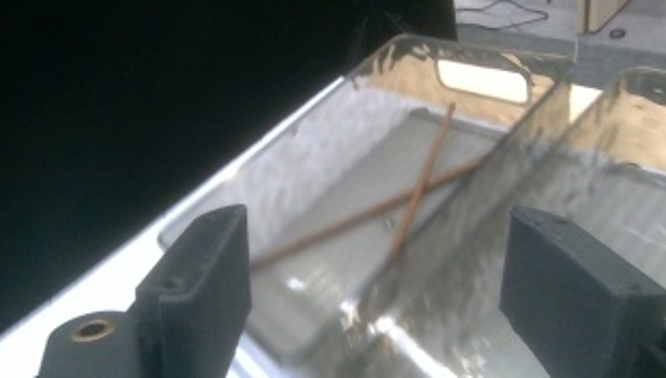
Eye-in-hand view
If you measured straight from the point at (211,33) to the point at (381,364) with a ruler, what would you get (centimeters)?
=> About 96.9 centimeters apart.
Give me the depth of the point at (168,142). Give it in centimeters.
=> The point at (168,142) sits about 105.1 centimeters away.
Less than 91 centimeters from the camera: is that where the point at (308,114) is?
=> Yes.
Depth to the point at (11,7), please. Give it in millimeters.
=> 780 millimeters or so.
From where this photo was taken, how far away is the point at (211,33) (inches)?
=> Approximately 40.9 inches.
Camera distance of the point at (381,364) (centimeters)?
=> Estimated at 21.7 centimeters.
